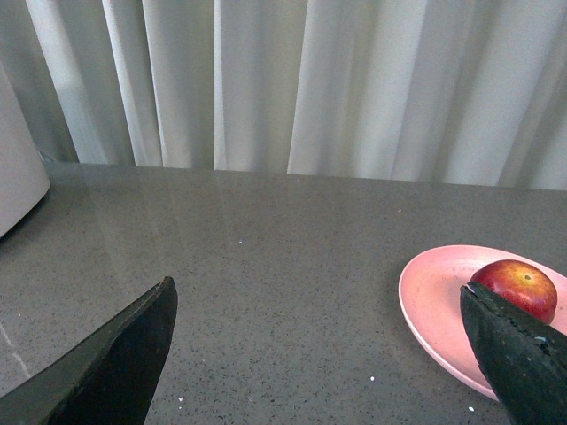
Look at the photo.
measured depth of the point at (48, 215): 23.8 in
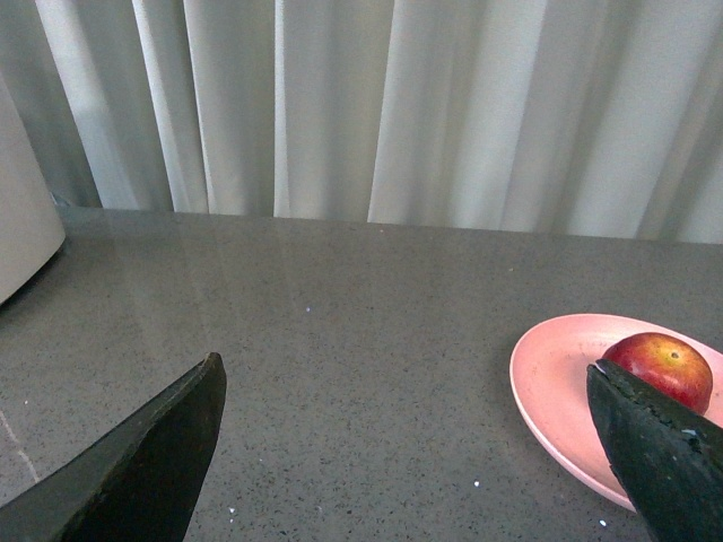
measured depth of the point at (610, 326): 18.5 in
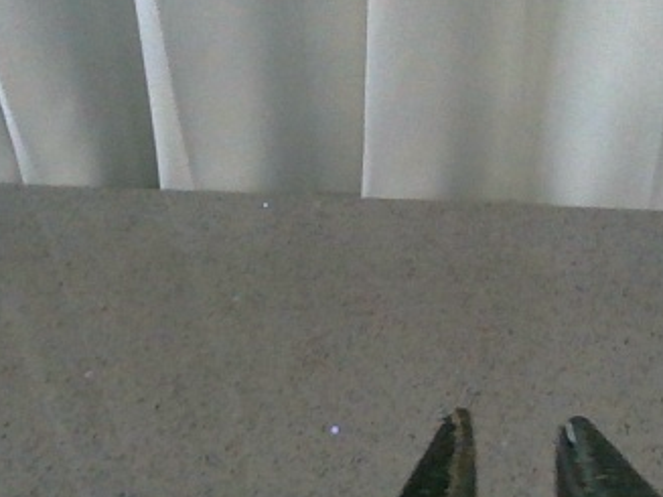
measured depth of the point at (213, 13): 21.5 in
